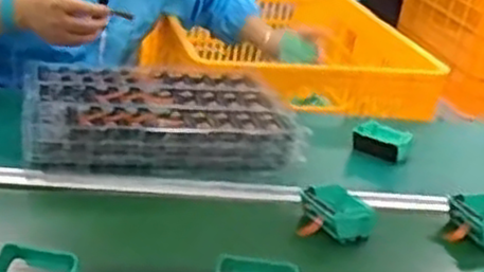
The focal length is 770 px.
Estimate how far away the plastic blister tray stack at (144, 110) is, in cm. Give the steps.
Opposite edges: (20, 115), (298, 124)
Physical span ≈ 40.6 cm
Span in the image = √((298 - 20)² + (124 - 115)²) = 278 px
Depth = focal length · physical span / span in the image = 770 · 40.6 / 278 = 112.5 cm
